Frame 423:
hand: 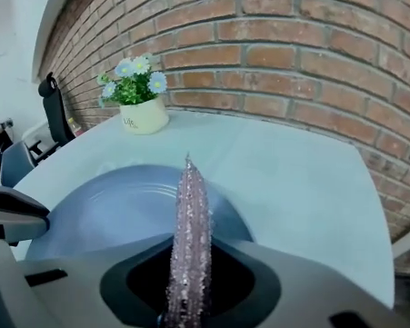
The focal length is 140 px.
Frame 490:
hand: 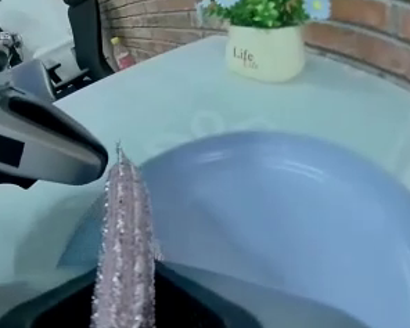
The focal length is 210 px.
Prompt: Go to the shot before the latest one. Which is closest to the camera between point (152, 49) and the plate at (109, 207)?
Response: plate at (109, 207)

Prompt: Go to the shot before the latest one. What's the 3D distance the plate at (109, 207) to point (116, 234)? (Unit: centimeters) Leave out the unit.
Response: 4.2

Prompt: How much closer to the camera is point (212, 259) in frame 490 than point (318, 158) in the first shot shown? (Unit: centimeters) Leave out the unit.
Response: 7.4

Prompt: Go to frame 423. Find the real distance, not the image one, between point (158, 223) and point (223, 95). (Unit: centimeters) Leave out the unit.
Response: 34.5

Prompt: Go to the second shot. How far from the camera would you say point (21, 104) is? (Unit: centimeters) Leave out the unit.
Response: 11.7

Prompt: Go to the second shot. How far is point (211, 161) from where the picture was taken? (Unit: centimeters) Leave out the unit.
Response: 18.0

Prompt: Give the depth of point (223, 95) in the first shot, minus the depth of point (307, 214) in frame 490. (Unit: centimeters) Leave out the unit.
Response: 19.6

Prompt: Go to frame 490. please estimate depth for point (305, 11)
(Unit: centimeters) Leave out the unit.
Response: 21.8

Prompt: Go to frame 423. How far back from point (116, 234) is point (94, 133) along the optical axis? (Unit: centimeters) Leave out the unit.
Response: 23.7

